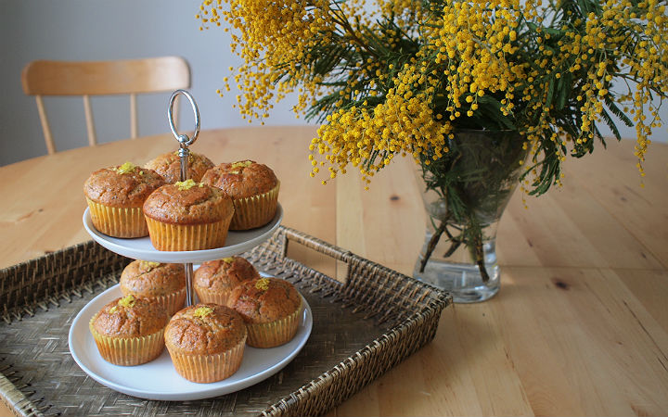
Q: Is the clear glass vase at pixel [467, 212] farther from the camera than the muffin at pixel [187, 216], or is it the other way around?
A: clear glass vase
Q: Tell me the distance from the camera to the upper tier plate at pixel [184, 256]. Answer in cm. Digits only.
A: 79.5
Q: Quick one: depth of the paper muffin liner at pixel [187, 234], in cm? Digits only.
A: 82.6
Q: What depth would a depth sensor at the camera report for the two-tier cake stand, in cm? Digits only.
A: 84.3
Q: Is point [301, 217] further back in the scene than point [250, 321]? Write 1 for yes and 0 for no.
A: 1
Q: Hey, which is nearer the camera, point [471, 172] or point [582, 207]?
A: point [471, 172]
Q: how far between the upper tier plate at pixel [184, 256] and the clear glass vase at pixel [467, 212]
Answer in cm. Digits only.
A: 32.5
